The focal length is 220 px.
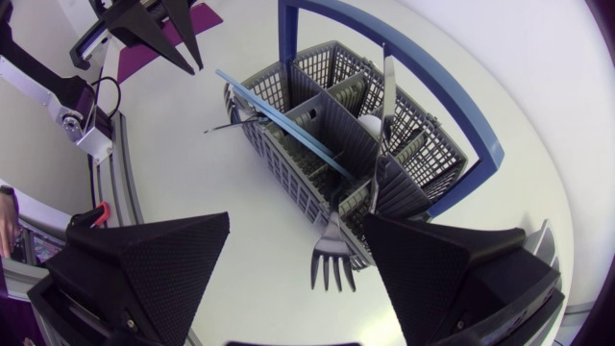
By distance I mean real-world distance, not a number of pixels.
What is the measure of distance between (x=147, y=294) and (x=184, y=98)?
1.363 ft

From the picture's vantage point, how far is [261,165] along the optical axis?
311mm

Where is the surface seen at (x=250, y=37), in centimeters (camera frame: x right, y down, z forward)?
(-11.5, -29.7, 44.9)

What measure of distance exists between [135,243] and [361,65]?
26.9 cm

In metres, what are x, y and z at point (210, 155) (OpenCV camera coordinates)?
(-0.137, -0.011, 0.321)

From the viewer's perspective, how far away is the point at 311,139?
0.743ft

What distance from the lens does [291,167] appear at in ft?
0.604

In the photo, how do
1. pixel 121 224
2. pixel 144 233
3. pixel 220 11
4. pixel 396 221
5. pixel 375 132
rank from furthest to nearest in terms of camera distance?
pixel 220 11 > pixel 121 224 > pixel 375 132 > pixel 396 221 > pixel 144 233

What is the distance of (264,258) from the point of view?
0.847 ft

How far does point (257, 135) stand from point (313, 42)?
313mm

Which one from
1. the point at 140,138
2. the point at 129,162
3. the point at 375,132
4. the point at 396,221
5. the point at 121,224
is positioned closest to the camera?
the point at 396,221

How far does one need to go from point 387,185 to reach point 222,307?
0.254 metres

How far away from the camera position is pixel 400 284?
6.5cm

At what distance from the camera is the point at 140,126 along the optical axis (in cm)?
35.5

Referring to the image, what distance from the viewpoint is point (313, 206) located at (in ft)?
0.643

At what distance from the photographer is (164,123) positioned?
35.3 cm

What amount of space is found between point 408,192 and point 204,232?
172 millimetres

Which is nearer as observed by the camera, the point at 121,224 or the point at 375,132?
the point at 375,132

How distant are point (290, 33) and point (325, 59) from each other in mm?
82

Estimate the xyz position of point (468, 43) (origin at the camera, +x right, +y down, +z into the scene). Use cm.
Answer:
(51.1, -35.7, 43.4)

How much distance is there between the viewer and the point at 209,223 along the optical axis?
0.081 metres

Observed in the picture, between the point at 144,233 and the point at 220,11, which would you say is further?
the point at 220,11

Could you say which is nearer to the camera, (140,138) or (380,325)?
(380,325)
